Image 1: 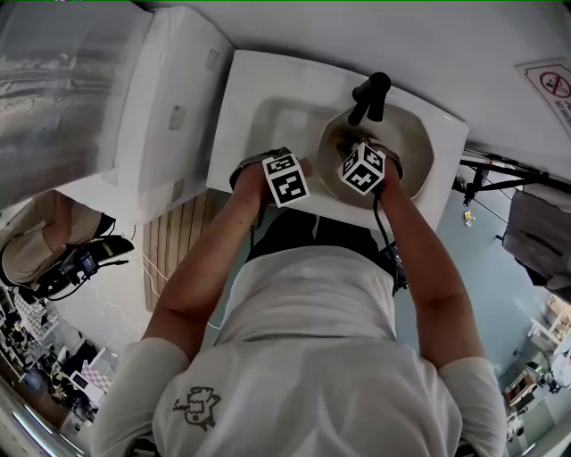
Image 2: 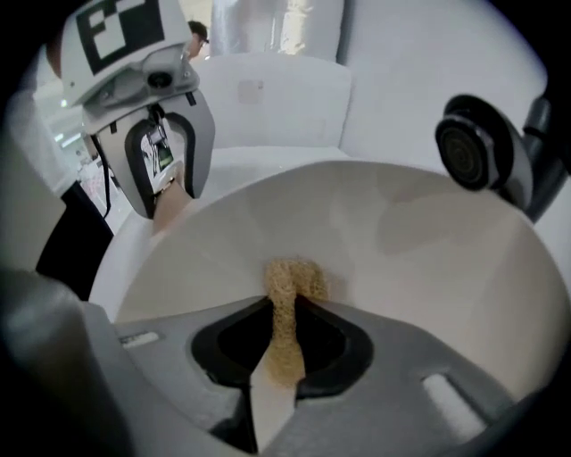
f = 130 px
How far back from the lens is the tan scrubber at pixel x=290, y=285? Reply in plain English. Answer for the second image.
The estimated depth of the tan scrubber at pixel x=290, y=285 from the camera is 0.103 meters.
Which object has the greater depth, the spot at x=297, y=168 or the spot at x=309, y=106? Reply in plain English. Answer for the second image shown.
Of the spot at x=297, y=168 and the spot at x=309, y=106, the more distant from the viewpoint is the spot at x=309, y=106.
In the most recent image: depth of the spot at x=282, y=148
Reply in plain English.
Relative to the camera, the spot at x=282, y=148 sits at a depth of 0.304 meters.
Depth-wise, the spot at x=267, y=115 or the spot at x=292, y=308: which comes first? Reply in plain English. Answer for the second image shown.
Weighing the spot at x=267, y=115 against the spot at x=292, y=308 for camera distance, the nearer is the spot at x=292, y=308.
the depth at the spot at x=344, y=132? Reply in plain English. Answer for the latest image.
Along the camera's viewing axis, the spot at x=344, y=132 is 0.325 meters out.
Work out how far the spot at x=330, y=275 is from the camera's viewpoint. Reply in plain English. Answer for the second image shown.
The estimated depth of the spot at x=330, y=275 from the camera is 0.111 meters.
